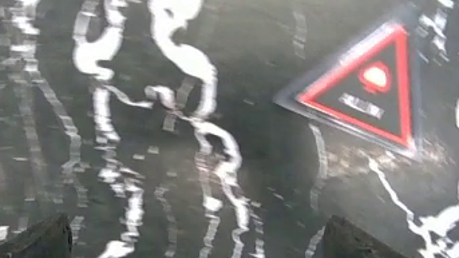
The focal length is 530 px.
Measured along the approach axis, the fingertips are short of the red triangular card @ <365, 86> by 95 millimetres.
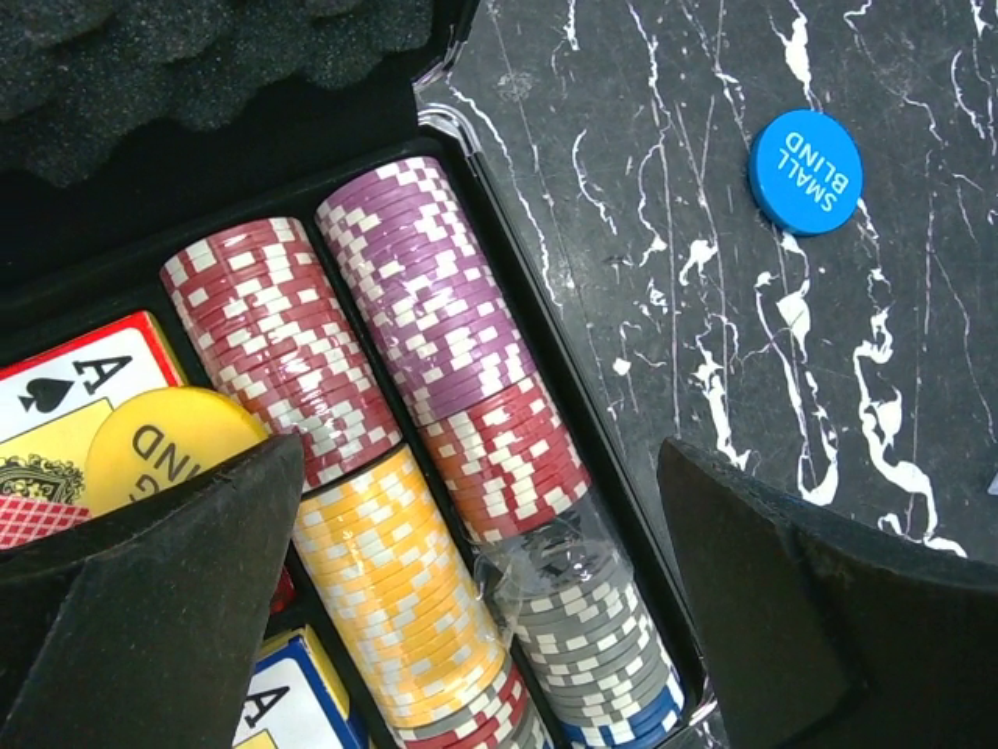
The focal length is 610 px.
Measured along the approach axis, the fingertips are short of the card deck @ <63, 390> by 16 millimetres.
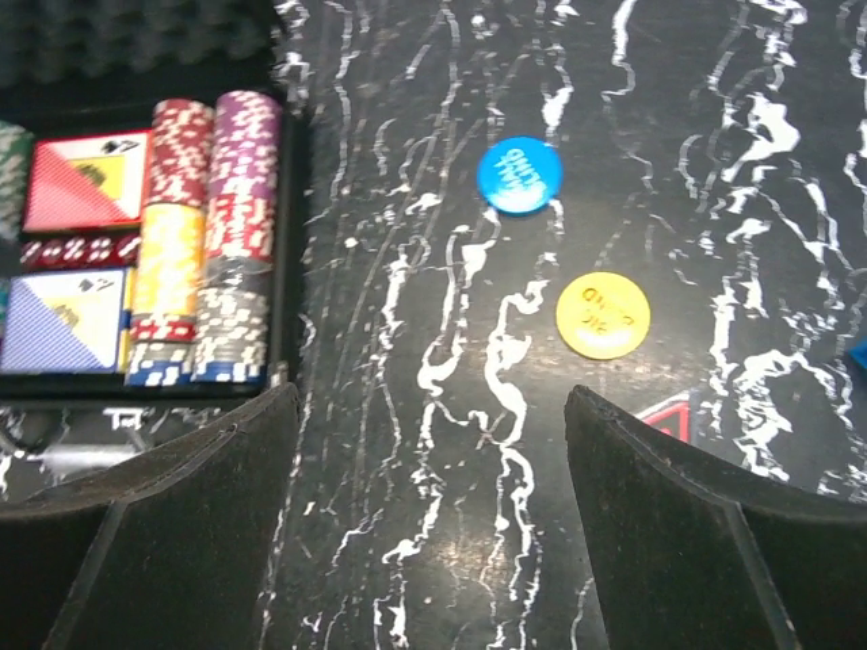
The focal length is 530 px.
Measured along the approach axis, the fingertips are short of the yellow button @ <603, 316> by 120 millimetres.
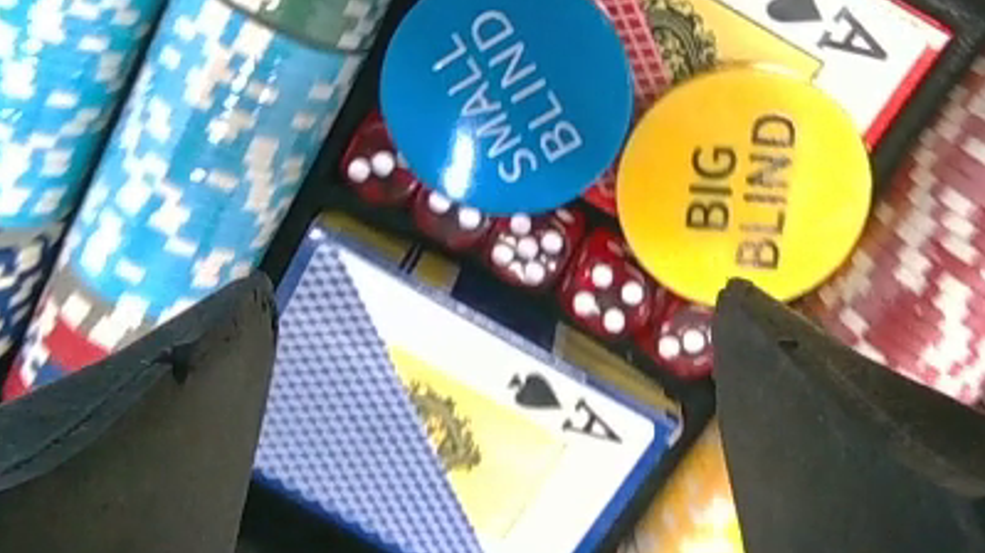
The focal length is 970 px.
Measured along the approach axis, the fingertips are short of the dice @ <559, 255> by 40 millimetres.
